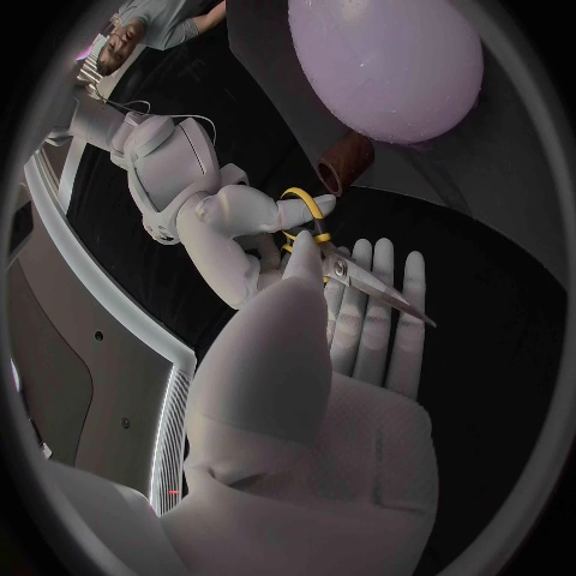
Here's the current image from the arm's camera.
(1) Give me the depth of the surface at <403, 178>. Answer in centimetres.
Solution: 25.3 cm
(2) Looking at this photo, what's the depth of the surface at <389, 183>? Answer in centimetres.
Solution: 29.8 cm
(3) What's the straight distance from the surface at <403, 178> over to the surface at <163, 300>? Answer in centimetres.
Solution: 168.1 cm
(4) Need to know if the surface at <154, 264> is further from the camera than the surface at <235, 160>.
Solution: Yes
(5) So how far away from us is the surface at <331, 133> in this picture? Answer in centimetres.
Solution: 34.9 cm
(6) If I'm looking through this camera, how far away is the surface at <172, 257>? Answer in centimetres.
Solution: 104.5 cm
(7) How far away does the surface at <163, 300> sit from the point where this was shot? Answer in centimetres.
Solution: 120.8 cm
